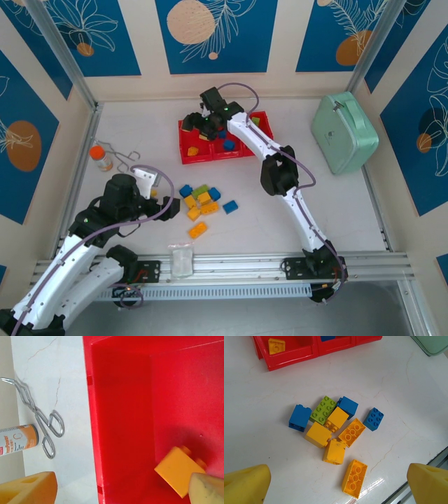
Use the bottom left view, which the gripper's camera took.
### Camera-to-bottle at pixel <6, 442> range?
14.1 inches.

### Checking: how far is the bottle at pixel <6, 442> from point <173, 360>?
13.5 inches.

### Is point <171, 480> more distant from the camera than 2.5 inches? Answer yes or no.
Yes.

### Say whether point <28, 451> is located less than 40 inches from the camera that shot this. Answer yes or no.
Yes.

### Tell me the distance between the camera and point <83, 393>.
10.5 inches.

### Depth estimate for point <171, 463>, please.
6.0 inches.

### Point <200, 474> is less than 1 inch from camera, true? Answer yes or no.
No.

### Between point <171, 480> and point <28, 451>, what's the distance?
15.8 inches.

